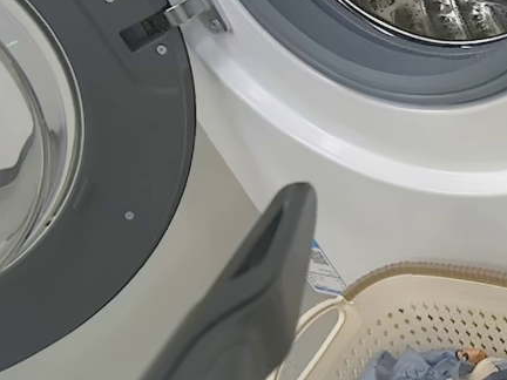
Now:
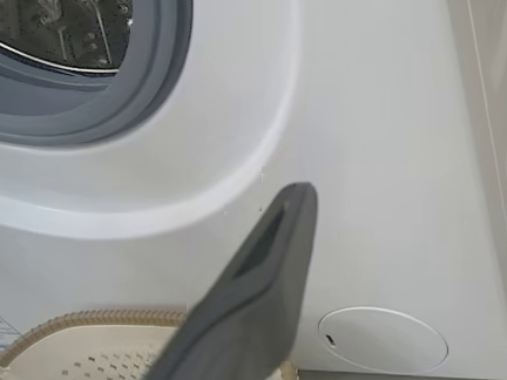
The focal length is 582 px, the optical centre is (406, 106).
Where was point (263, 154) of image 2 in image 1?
out of view
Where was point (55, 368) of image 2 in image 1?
[383, 310]
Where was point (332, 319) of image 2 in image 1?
out of view
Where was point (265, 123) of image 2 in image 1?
out of view
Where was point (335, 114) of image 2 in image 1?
out of view
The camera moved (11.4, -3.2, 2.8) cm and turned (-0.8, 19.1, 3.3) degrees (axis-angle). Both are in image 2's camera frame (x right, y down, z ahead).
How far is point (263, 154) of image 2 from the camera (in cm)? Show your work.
Match in image 1: out of view, so can't triangulate
Depth by eye ≈ 34.7 cm
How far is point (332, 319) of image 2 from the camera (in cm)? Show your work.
Match in image 1: out of view, so can't triangulate
Depth by eye ≈ 44.8 cm
